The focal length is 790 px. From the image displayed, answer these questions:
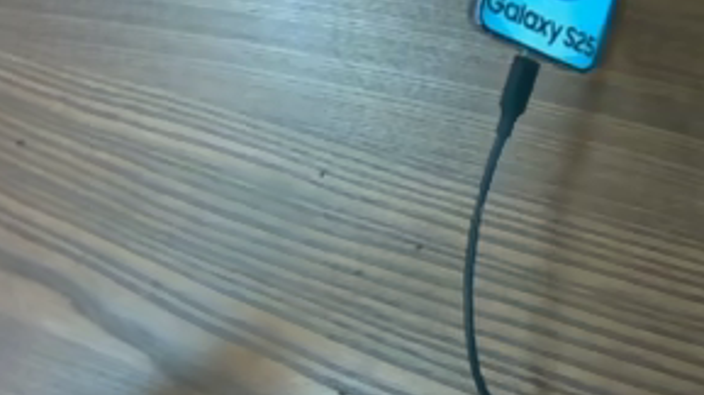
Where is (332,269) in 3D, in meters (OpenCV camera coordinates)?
(-0.008, 0.036, 0.405)

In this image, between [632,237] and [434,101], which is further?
[434,101]

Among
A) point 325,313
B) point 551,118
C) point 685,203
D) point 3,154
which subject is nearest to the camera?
point 685,203

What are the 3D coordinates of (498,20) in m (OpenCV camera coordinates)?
(0.066, -0.079, 0.346)

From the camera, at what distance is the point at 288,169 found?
1.369 ft

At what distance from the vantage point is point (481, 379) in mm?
369

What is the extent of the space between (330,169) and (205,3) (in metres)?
0.118

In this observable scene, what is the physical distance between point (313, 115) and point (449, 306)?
12.0 cm

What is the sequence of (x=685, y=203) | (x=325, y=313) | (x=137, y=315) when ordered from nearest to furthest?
(x=685, y=203), (x=325, y=313), (x=137, y=315)

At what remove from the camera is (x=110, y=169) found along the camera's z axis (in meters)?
0.469

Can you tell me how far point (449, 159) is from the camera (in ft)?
1.239

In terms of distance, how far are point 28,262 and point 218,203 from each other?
0.135 metres

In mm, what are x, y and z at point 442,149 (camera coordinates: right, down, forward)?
(45, -23, 380)

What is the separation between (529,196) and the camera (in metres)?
0.360

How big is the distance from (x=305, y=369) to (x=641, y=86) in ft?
0.710

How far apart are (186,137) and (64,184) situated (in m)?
0.087

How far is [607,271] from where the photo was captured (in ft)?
1.127

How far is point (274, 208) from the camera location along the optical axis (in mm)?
421

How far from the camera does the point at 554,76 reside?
1.166 feet

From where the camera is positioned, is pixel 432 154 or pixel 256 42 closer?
pixel 432 154

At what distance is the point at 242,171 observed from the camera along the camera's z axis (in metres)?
0.430

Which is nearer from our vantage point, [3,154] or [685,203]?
[685,203]

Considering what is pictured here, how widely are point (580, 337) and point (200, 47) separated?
0.827 ft
